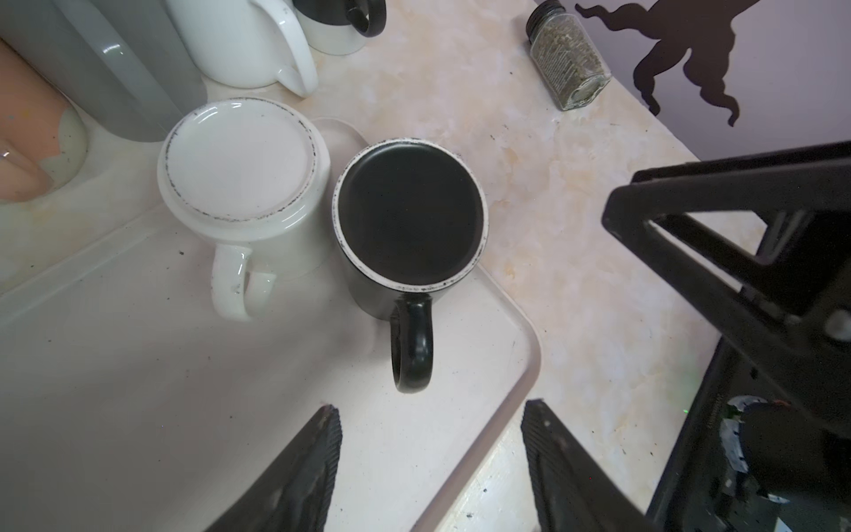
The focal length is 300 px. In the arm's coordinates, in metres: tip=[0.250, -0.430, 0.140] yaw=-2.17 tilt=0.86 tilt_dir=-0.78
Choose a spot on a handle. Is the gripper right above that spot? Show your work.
Handle: pixel (412, 342)
Where the gripper would land: (391, 400)
Offset right in the picture: about 0.002 m
Offset up in the picture: about 0.028 m
Picture right, in the arm's axes = (cos(yaw), sin(yaw)) = (cos(-2.17), sin(-2.17)) = (-0.564, -0.826)
Picture up, in the arm's axes = (-sin(yaw), cos(yaw)) = (0.826, -0.564)
Move = offset right * picture right + offset up * picture up = 0.002 * (-0.564, -0.826) + 0.028 * (0.826, -0.564) = (0.022, -0.017) m
New position = tip + move = (0.250, -0.430) + (0.022, -0.017) = (0.272, -0.447) m
Distance to move = sqrt(0.022^2 + (-0.017)^2) = 0.028 m
Lined up (within 0.02 m)? 0.028 >= 0.02, so no
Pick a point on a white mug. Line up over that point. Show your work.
White mug: pixel (243, 167)
Where the gripper would land: (391, 400)
Offset right in the picture: about -0.087 m
Offset up in the picture: about 0.109 m
Picture right, in the arm's axes = (cos(yaw), sin(yaw)) = (cos(-2.17), sin(-2.17)) = (-0.564, -0.826)
Picture up, in the arm's axes = (-sin(yaw), cos(yaw)) = (0.826, -0.564)
Move = offset right * picture right + offset up * picture up = -0.087 * (-0.564, -0.826) + 0.109 * (0.826, -0.564) = (0.139, 0.010) m
New position = tip + move = (0.250, -0.430) + (0.139, 0.010) = (0.389, -0.420) m
Distance to move = sqrt(0.139^2 + 0.010^2) = 0.139 m
Lined up before the move (within 0.02 m)? 0.139 >= 0.02, so no
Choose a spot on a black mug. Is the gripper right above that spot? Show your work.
Black mug: pixel (409, 205)
Where the gripper would land: (391, 400)
Offset right in the picture: about -0.003 m
Offset up in the picture: about 0.088 m
Picture right, in the arm's axes = (cos(yaw), sin(yaw)) = (cos(-2.17), sin(-2.17)) = (-0.564, -0.826)
Picture up, in the arm's axes = (-sin(yaw), cos(yaw)) = (0.826, -0.564)
Move = offset right * picture right + offset up * picture up = -0.003 * (-0.564, -0.826) + 0.088 * (0.826, -0.564) = (0.074, -0.047) m
New position = tip + move = (0.250, -0.430) + (0.074, -0.047) = (0.324, -0.477) m
Distance to move = sqrt(0.074^2 + (-0.047)^2) = 0.088 m
Lined up (within 0.02 m)? 0.088 >= 0.02, so no
